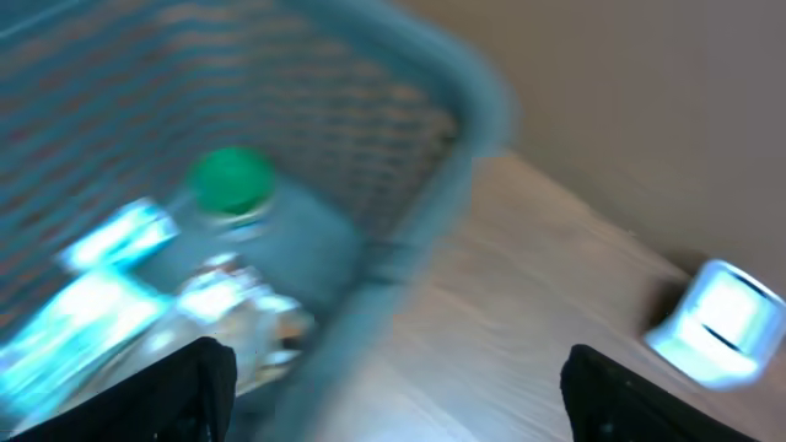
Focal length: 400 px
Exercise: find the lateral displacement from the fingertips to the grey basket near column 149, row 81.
Approximately 20.9 cm to the left.
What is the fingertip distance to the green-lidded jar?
32.9 cm from the fingertips.
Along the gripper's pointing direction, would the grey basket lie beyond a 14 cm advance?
yes
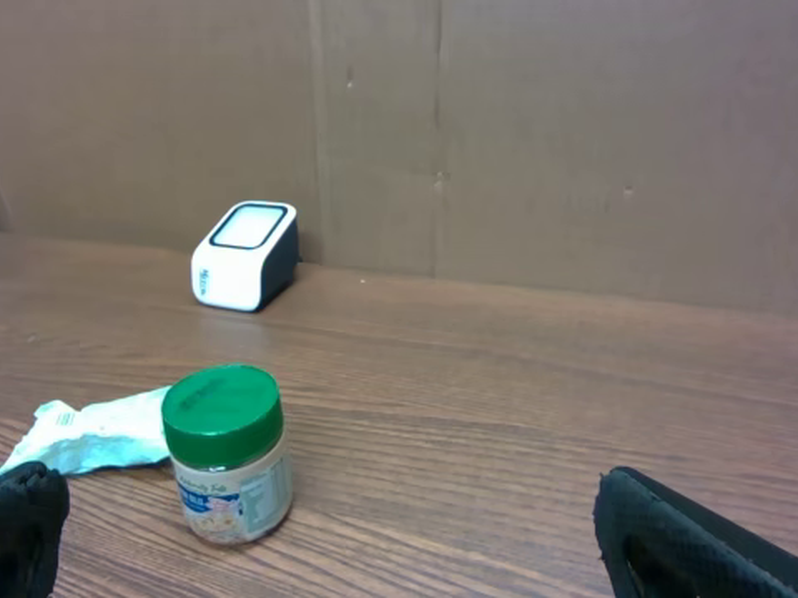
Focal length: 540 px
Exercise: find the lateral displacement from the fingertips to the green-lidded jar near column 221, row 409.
Approximately 6.6 cm to the left.
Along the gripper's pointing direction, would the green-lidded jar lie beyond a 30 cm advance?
no
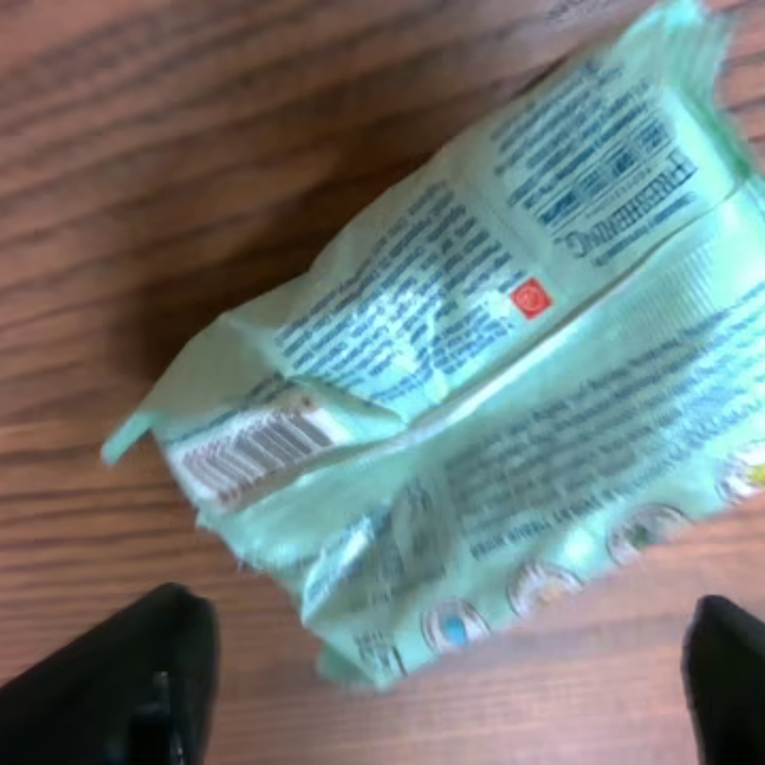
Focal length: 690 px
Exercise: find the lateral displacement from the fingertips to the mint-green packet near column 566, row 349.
Approximately 2.0 cm to the right.
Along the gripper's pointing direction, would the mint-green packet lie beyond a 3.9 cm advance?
no
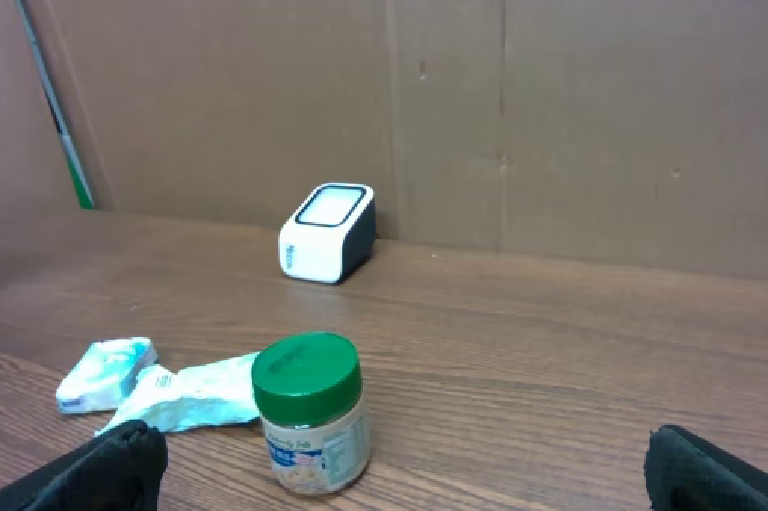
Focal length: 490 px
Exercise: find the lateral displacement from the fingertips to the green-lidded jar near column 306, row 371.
Approximately 6.6 cm to the left.
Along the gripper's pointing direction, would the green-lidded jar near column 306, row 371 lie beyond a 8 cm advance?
yes
